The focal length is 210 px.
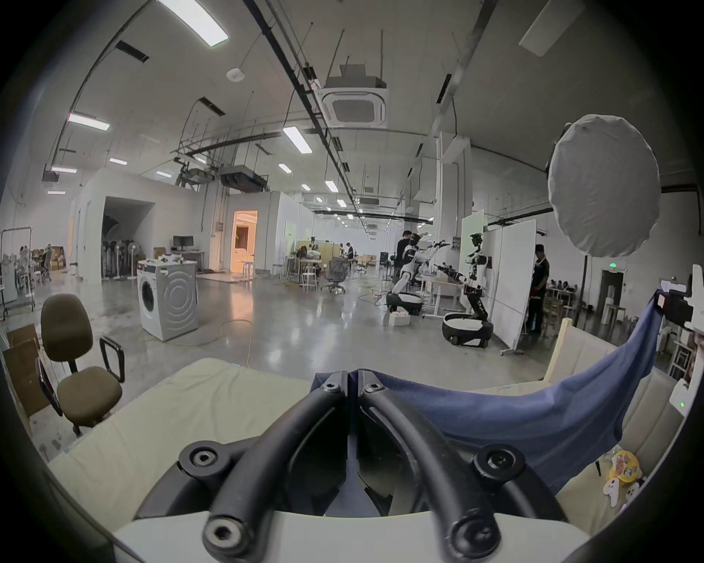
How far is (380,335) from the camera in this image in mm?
2827

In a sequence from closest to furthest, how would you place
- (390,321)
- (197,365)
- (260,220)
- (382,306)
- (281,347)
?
1. (197,365)
2. (281,347)
3. (390,321)
4. (382,306)
5. (260,220)

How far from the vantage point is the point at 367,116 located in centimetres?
259.8

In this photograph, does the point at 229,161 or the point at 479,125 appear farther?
the point at 229,161

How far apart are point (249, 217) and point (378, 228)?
461.6cm

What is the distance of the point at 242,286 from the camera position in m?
5.007

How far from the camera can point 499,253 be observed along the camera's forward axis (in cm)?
294.6

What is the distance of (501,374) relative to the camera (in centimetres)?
170.5

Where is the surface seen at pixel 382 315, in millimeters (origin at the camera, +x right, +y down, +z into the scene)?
(550, 616, 3776)

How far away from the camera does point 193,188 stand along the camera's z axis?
5.650m

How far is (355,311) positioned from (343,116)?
344.5 centimetres

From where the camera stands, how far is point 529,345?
236.0cm

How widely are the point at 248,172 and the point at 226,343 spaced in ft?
18.837

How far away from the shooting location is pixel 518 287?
2.264 m

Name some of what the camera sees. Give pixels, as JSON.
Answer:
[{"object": "blue cloth", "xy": [532, 415]}, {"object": "washing machine", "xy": [167, 301]}, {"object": "brown office chair", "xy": [75, 365]}]

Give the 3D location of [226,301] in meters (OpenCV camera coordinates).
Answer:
(-2.453, 0.383, 3.604)

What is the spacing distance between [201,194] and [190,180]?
706 millimetres

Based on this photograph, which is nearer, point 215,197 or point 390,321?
point 390,321
